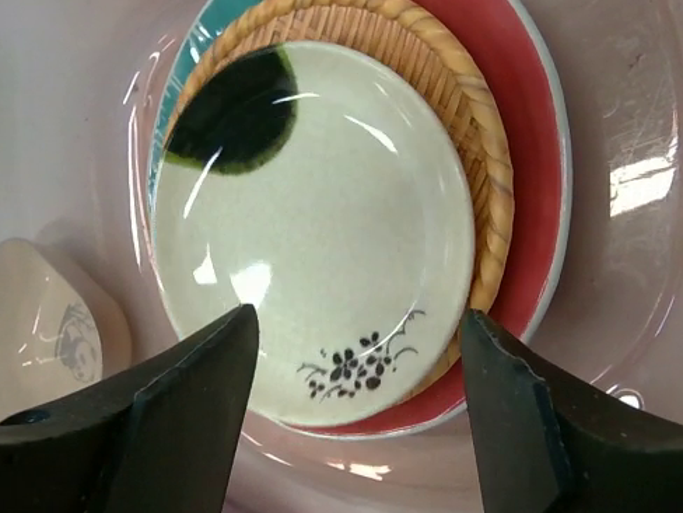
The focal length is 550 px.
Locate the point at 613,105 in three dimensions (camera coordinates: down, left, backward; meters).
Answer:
(-0.057, -0.103, -0.200)

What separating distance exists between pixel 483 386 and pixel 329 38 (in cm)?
15.5

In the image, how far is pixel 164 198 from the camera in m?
0.260

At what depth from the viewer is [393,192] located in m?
0.206

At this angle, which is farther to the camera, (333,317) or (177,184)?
(177,184)

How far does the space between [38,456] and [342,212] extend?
0.170 m

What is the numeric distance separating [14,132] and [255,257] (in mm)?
302

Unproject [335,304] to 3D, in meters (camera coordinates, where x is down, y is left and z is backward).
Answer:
(0.020, 0.002, -0.224)

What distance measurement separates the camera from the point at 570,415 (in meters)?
0.077

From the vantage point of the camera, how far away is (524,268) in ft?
0.609

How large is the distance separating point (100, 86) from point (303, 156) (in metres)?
0.218

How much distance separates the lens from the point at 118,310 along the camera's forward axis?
0.361 metres

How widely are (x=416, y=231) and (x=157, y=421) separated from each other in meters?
0.133

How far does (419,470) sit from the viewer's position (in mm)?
260

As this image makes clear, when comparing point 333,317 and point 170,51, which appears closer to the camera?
point 333,317

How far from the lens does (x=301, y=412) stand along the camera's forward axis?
22.4cm

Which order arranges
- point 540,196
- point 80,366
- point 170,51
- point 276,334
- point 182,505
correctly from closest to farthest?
point 182,505 < point 540,196 < point 276,334 < point 170,51 < point 80,366

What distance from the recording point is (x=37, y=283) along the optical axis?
0.421 m

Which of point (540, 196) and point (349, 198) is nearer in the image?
point (540, 196)

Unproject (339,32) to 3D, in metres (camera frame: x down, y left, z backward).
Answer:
(-0.087, 0.001, -0.215)

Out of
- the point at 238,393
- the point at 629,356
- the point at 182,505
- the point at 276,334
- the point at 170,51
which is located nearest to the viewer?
the point at 182,505

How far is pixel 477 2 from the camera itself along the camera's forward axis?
187mm

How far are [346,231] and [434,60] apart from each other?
0.238 feet
